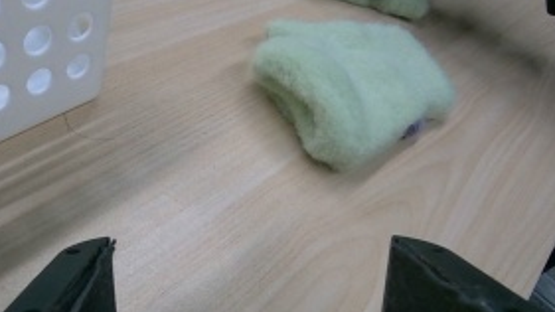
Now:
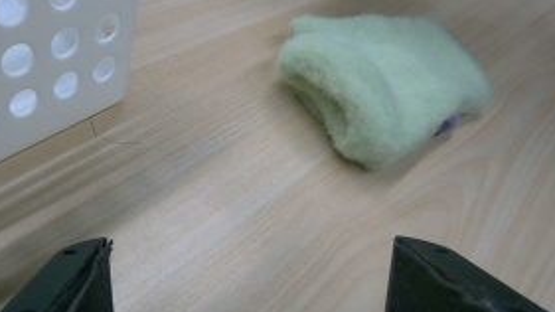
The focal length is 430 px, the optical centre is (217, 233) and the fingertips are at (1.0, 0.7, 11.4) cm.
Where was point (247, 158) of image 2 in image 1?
[219, 157]
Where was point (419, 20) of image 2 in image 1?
[390, 28]
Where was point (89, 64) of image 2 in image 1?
[63, 61]
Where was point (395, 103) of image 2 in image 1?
[362, 107]
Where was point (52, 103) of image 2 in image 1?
[25, 99]
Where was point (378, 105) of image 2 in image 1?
[345, 109]
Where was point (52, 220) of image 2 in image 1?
[23, 213]
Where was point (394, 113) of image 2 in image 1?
[360, 117]
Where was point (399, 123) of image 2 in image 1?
[365, 127]
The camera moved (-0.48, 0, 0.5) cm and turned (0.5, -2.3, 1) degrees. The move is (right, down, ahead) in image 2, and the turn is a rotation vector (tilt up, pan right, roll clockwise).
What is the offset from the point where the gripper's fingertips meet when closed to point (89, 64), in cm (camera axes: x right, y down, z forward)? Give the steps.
Match in image 1: (63, 61)
Lens distortion: small
With the camera's turn undone = (63, 61) rotated by (-0.5, 2.3, -1) degrees = (80, 70)
Shift in x = 80 - 89 = -9 px, too small to triangulate
Estimated depth ~ 13.4 cm
Right of the camera = (x - centre x) * depth / focal length = (89 - 217) * 13.4 / 430 = -4.0 cm
Down from the camera = (y - centre y) * depth / focal length = (64 - 233) * 13.4 / 430 = -5.3 cm
Offset = (right, down, depth) - fingertips = (-4.0, -5.3, 13.4) - (1.0, 0.7, 11.4) = (-5.0, -6.0, 2.0) cm
Would closing now pinch that exact spot? no
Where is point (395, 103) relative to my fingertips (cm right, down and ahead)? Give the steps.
Match in image 1: (362, 107)
Lens distortion: small
With the camera's turn undone = (362, 107) rotated by (-0.5, 2.3, -1) degrees = (379, 107)
Shift in x = 379 - 395 = -16 px
Pixels from centre = 379 - 217 = 162 px
Depth = (focal length * move right - pixels from centre * move ahead) / shift = (430 * (-0.48) - 162 * 0.5) / (-16) = (-206.4 - 81) / (-16) = -287.4 / (-16) = 18.0 cm
Right of the camera = (x - centre x) * depth / focal length = (395 - 217) * 18.0 / 430 = 7.5 cm
Down from the camera = (y - centre y) * depth / focal length = (103 - 233) * 18.0 / 430 = -5.4 cm
Offset = (right, down, depth) - fingertips = (7.5, -5.4, 18.0) - (1.0, 0.7, 11.4) = (6.5, -6.1, 6.6) cm
Would closing now pinch that exact spot? no
